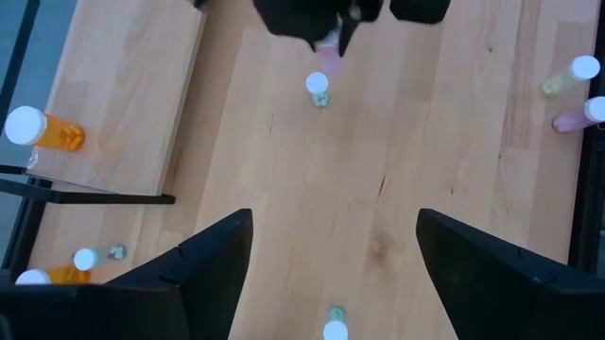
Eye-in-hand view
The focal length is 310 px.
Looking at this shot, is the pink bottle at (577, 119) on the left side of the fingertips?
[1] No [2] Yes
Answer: 1
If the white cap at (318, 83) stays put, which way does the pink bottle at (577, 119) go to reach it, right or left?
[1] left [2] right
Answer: 1
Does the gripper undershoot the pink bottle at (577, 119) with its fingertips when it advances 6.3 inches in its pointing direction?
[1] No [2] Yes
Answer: 2
